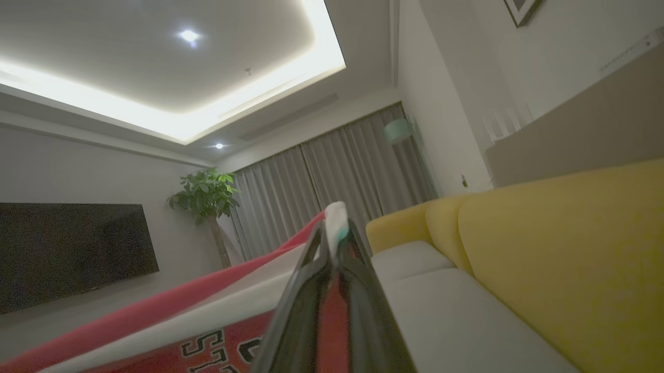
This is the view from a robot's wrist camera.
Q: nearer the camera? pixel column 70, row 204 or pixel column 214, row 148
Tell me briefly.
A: Closer: pixel column 70, row 204
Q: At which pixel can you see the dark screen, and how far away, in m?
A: column 72, row 249, 1.84 meters
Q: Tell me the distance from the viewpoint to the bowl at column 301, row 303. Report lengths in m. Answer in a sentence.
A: I can't answer that: there isn't a bowl in the photo.
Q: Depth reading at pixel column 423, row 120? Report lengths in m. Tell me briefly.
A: Estimated at 2.66 meters.
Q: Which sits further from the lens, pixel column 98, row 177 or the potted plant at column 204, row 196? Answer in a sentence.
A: That's the potted plant at column 204, row 196.
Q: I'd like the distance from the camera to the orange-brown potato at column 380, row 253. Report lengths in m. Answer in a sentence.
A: I can't answer that: there isn't an orange-brown potato in the photo.
